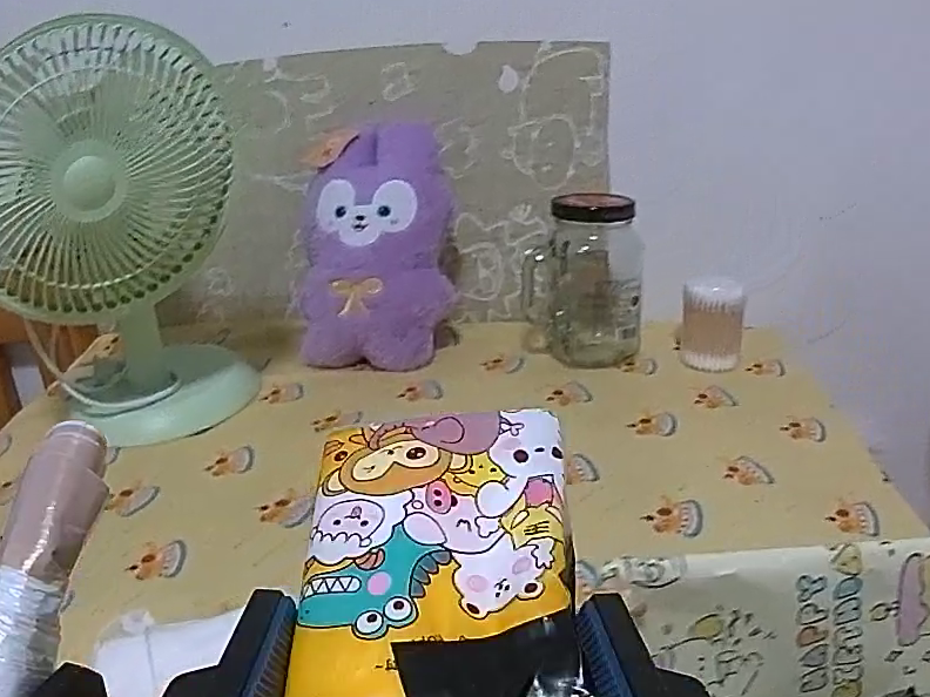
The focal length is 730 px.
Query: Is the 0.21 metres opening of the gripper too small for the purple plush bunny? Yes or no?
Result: No.
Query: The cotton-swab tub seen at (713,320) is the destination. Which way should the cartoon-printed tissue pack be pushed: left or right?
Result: Right.
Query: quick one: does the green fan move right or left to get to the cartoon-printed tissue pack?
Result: Right.
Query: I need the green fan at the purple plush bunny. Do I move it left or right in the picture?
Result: Right.
